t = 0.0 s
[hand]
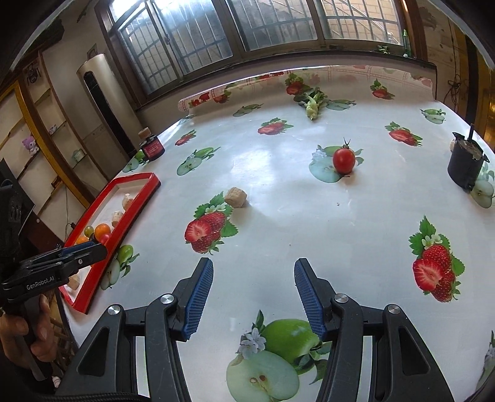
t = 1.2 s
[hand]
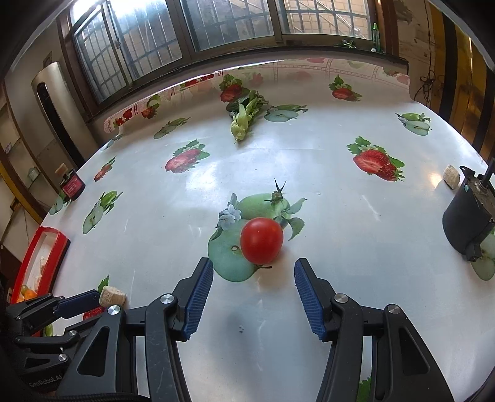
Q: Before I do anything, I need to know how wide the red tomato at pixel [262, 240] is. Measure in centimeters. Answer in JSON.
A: {"result_cm": 3.0}
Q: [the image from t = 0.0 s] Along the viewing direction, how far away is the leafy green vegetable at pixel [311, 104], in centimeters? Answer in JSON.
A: {"result_cm": 35.0}
